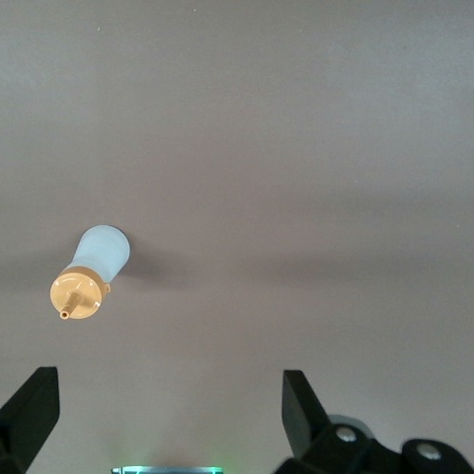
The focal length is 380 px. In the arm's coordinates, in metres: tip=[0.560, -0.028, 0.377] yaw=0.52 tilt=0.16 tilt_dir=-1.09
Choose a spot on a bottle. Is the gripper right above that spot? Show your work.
Bottle: at (93, 276)
Where the gripper would land: (189, 208)
Error right in the picture ≈ -0.099 m
Error up in the picture ≈ -0.041 m
Picture right, in the arm's axes = (cos(yaw), sin(yaw)) = (cos(0.52), sin(0.52)) = (0.868, 0.497)
Picture up, in the arm's axes = (-sin(yaw), cos(yaw)) = (-0.497, 0.868)
Move = error right × picture right + error up × picture up = -0.099 × (0.868, 0.497) + (-0.041) × (-0.497, 0.868) = (-0.066, -0.085) m
New position = tip + move = (0.560, -0.028) + (-0.066, -0.085) = (0.494, -0.113) m
Distance to move = √((-0.066)² + (-0.085)²) = 0.108 m
Lined up (within 0.02 m)? 0.108 ≥ 0.02, so no
